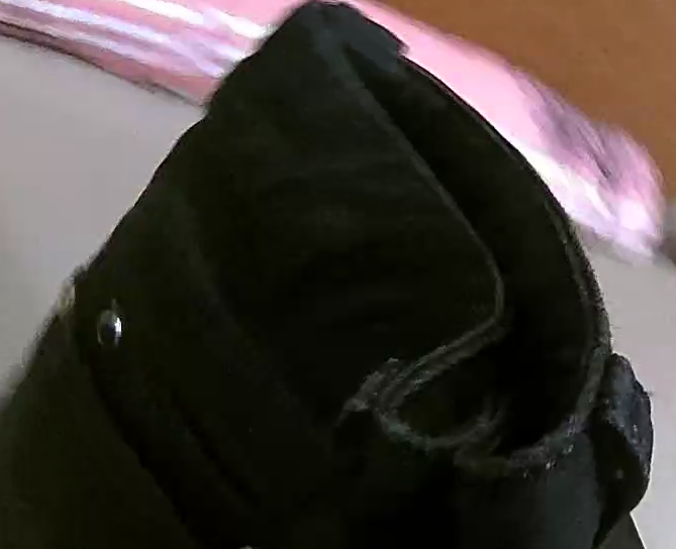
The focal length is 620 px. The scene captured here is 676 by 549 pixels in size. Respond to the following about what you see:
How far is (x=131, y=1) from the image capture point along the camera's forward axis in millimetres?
403

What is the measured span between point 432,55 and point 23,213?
355 millimetres

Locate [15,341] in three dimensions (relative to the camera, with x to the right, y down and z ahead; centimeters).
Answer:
(-16.0, 3.1, 27.6)

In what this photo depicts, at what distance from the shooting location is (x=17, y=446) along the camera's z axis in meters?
0.233

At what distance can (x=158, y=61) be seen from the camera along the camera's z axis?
430 mm

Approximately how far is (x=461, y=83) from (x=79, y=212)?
335 mm

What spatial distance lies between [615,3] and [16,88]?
605 mm

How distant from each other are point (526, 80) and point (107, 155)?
41.9 centimetres

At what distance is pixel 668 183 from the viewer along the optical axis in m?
0.800

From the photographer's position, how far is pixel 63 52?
42.3 cm

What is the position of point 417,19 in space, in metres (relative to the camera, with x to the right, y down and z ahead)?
(0.077, -0.272, 0.622)

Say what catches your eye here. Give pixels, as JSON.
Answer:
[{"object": "pants", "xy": [362, 312]}]

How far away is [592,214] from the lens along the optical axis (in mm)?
602

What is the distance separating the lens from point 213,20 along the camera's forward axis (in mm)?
422

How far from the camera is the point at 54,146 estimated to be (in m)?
0.370
